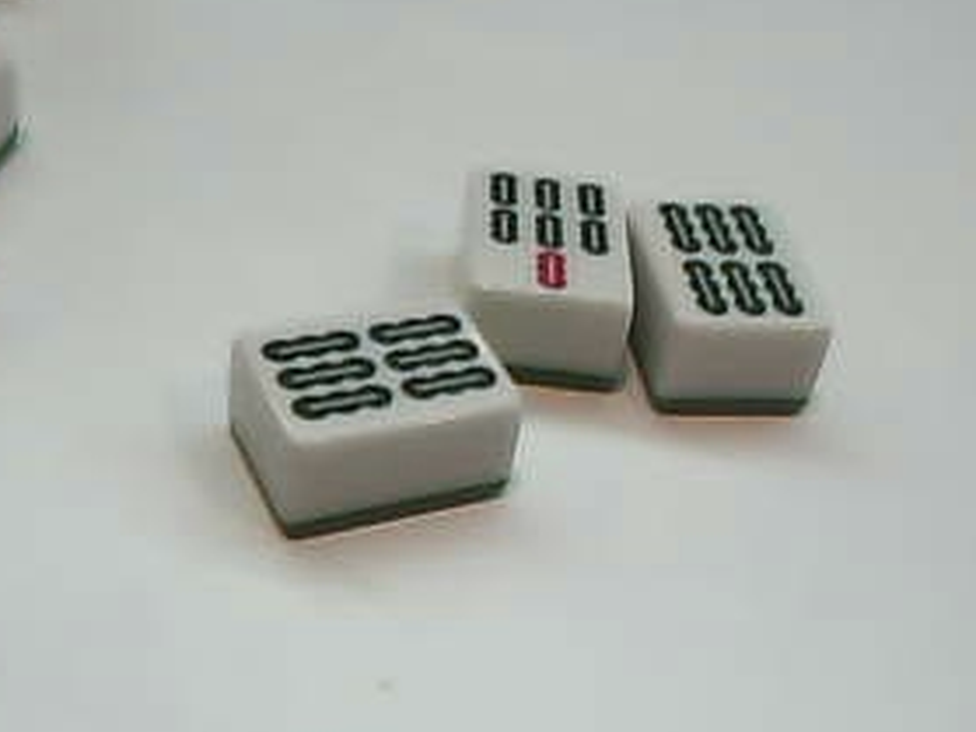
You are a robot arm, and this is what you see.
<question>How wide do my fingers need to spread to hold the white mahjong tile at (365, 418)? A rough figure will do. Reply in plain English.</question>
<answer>Measured across, the white mahjong tile at (365, 418) comes to 5cm.</answer>
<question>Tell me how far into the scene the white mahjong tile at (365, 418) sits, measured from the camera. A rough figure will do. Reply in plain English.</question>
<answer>The white mahjong tile at (365, 418) has a depth from the camera of 27cm.</answer>
